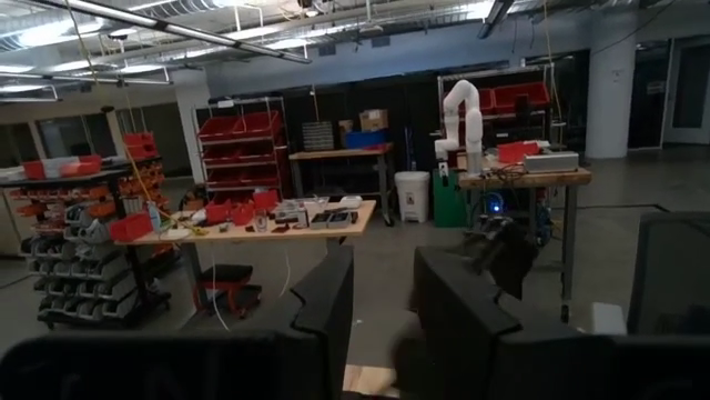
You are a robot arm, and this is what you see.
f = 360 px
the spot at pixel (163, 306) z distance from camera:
3.33 meters
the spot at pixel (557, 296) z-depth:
2.84 meters
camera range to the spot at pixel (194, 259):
3.17 meters
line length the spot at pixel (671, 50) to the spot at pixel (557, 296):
5.40 meters
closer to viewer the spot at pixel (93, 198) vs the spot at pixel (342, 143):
the spot at pixel (93, 198)
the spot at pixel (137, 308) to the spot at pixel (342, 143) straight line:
3.89 meters
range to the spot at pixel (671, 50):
5.63 meters
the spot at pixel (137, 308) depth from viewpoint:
3.03 meters
